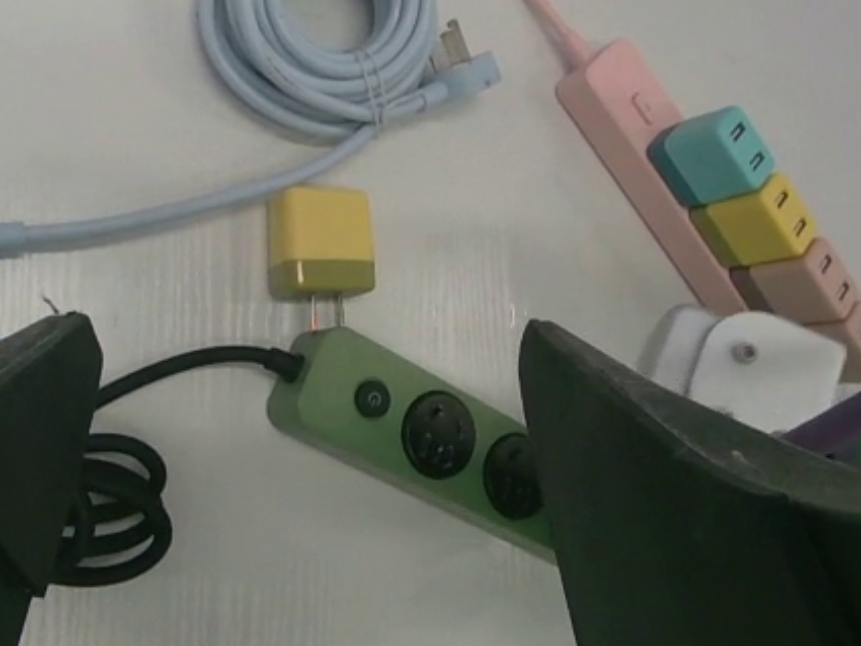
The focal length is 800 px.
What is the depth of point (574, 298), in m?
0.42
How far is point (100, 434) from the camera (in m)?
0.29
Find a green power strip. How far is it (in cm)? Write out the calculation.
Position in the image: (363, 406)
Edges: (404, 489), (454, 387)
Apparent span = sqrt((454 - 404)^2 + (489 - 387)^2) = 114 px
Real span ≈ 4.8 cm
Depth = focal length * real span / apparent span = 800 * 4.8 / 114 = 33.7 cm
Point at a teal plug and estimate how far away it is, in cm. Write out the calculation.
Position in the image: (714, 158)
Edges: (669, 186), (757, 133)
Apparent span = sqrt((757 - 669)^2 + (186 - 133)^2) = 103 px
Real span ≈ 4.9 cm
Depth = focal length * real span / apparent span = 800 * 4.9 / 103 = 38.1 cm
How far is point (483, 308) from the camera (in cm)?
39.3
